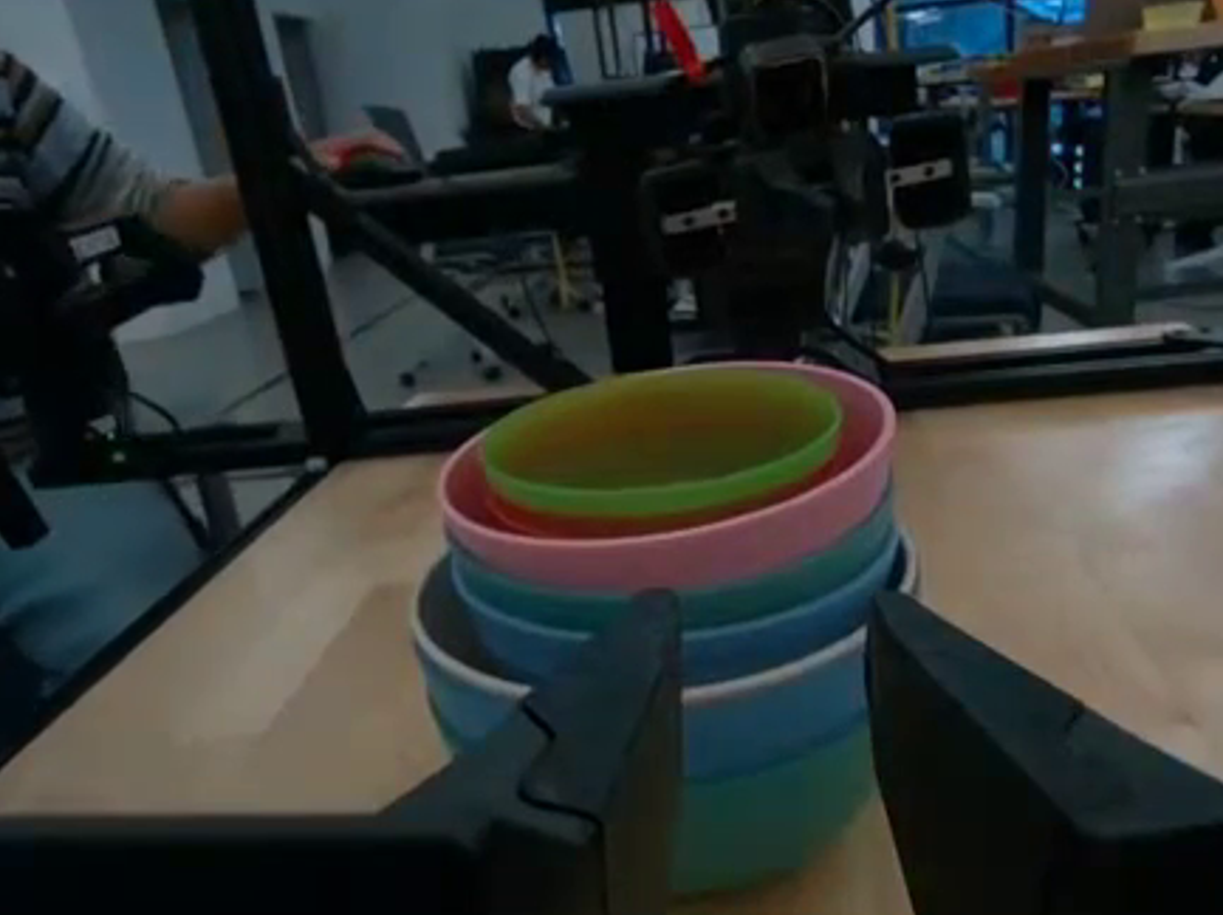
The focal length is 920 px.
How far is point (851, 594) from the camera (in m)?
0.27
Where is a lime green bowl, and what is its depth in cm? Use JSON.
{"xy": [682, 441], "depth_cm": 35.5}
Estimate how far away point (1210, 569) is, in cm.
45.0
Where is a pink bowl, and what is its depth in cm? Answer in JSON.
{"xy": [696, 557], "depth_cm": 24.0}
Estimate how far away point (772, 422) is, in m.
0.33
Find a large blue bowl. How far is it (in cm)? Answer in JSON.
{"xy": [738, 650], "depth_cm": 24.9}
